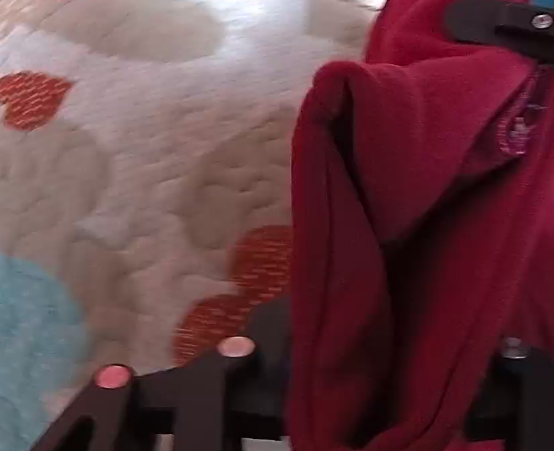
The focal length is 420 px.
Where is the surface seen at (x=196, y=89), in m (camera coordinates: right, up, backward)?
(-0.047, 0.073, -0.218)

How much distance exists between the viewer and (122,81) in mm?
201

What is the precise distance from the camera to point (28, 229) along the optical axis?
0.143 metres

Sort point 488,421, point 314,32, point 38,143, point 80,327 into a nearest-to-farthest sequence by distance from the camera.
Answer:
1. point 488,421
2. point 80,327
3. point 38,143
4. point 314,32

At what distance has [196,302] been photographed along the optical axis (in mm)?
155

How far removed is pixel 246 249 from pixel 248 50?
144 millimetres

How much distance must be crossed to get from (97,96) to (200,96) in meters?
0.057

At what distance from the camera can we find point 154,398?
0.254ft

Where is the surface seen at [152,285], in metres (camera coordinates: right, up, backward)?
(-0.048, -0.023, -0.153)

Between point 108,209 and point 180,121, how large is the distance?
0.208ft

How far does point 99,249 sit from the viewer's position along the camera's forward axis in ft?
0.497

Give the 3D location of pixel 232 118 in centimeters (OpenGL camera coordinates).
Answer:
(-2.5, 5.6, -21.5)

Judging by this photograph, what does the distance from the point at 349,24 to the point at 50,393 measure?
332 millimetres

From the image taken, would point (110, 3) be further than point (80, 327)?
Yes

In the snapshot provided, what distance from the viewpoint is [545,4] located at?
2.331m

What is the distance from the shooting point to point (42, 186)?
155 mm

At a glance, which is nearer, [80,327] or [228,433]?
[228,433]

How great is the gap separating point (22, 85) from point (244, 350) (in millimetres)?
179

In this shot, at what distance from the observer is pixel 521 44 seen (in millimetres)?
101

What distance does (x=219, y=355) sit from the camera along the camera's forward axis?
0.275ft

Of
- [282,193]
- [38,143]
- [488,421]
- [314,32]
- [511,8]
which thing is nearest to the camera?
[488,421]

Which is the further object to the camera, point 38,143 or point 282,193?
point 282,193

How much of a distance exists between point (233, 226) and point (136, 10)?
166mm
